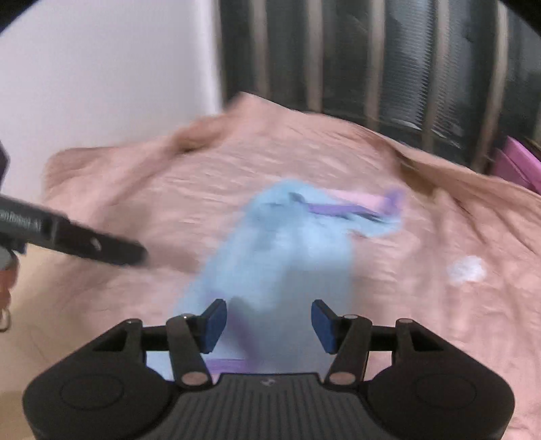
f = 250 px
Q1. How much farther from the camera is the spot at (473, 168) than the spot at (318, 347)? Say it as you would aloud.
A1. twenty-two centimetres

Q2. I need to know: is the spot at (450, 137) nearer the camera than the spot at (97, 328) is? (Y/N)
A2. N

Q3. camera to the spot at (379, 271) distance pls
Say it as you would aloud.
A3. twenty-three centimetres

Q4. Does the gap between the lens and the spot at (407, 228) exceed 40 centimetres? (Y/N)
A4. N

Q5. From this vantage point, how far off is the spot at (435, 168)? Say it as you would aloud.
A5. thirty centimetres

